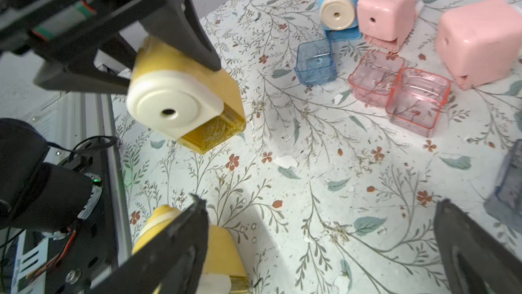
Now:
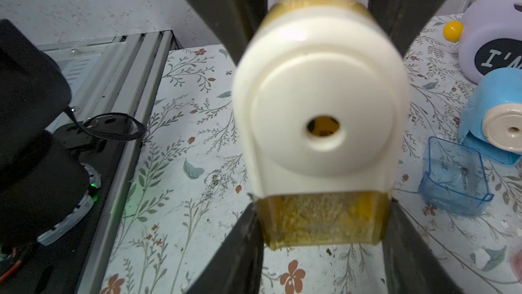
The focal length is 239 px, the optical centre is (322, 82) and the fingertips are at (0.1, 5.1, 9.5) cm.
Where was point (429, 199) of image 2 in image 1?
[307, 83]
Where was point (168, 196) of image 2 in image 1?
[147, 164]
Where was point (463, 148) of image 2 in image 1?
[329, 40]
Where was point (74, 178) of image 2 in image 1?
[79, 181]
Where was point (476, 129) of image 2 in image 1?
[323, 25]
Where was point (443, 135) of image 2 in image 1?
[319, 38]
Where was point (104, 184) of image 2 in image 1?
[104, 177]
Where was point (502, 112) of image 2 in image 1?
[323, 7]
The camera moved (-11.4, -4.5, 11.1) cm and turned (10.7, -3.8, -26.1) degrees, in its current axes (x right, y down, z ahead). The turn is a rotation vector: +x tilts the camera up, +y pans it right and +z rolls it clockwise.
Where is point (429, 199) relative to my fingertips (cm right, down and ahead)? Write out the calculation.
Same point in image 1: (307, 83)
Lens distortion: small
With the camera's turn undone = (307, 83) rotated by (-10.7, 3.8, 26.1) degrees = (313, 123)
Disparity in x = 313 - 429 = -116 px
Pixels from centre = 313 - 322 = -9 px
Depth = (focal length × move right - pixels from centre × move ahead) / disparity = (239 × (-11.4) - (-9) × 11.1) / (-116) = (-2724.6 - (-99.9)) / (-116) = -2624.7 / (-116) = 22.6 cm
Right of the camera ≈ 10.1 cm
Down from the camera ≈ 10.3 cm
From the fingertips = (right, down, depth) - fingertips = (10.1, 10.3, 22.6) - (0.1, 5.1, 9.5) = (10.0, 5.2, 13.1) cm
Between the fingers? no
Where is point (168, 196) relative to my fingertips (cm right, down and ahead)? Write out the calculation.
Same point in image 1: (147, 164)
Lens distortion: small
With the camera's turn undone = (147, 164) rotated by (-10.7, 3.8, 26.1) degrees = (134, 125)
Disparity in y = 125 - 196 = -71 px
Pixels from centre = 125 - 82 = 43 px
Depth = (focal length × move down - pixels from centre × move ahead) / disparity = (239 × (-4.5) - 43 × 11.1) / (-71) = (-1075.5 - 477.3) / (-71) = -1552.8 / (-71) = 21.9 cm
Right of the camera ≈ -14.2 cm
Down from the camera ≈ 9.8 cm
From the fingertips = (right, down, depth) - fingertips = (-14.2, 9.8, 21.9) - (0.1, 5.1, 9.5) = (-14.3, 4.7, 12.4) cm
Between the fingers? no
